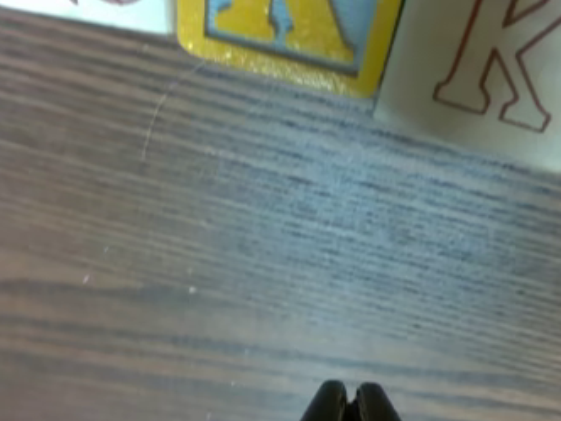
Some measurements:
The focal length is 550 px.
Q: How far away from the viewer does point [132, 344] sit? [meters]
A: Around 0.180 meters
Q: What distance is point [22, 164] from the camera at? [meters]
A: Around 0.146 meters
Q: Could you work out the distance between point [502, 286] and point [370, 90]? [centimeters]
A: Around 7.5 centimeters
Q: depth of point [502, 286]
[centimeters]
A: Around 12.8 centimeters
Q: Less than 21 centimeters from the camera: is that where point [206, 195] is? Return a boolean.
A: True
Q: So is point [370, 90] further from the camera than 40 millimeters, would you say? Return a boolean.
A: True
